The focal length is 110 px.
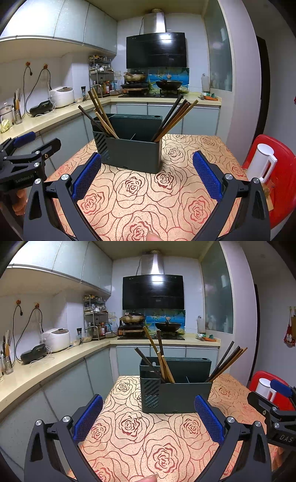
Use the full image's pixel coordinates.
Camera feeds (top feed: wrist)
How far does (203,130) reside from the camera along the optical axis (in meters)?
1.080

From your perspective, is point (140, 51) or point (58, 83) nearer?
point (58, 83)

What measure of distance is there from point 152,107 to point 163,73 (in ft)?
2.231

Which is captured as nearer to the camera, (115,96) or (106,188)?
(106,188)

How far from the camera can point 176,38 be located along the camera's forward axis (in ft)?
3.892

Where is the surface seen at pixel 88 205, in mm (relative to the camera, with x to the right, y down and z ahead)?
(-146, 208, 196)

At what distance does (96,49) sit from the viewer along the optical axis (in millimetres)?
1146

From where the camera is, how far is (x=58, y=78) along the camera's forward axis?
1041mm

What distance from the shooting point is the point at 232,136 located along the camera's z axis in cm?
75.0

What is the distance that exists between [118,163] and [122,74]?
5.273 feet

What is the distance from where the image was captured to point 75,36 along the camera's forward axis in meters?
0.747

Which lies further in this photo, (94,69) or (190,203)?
(94,69)

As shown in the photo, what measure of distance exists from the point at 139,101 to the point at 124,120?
84.8cm

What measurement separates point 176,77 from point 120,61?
0.914 m

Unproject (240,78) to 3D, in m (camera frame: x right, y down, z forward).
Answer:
(0.700, -0.326, 0.597)

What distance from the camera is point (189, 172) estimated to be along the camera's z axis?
0.313 m

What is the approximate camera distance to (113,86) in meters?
1.593
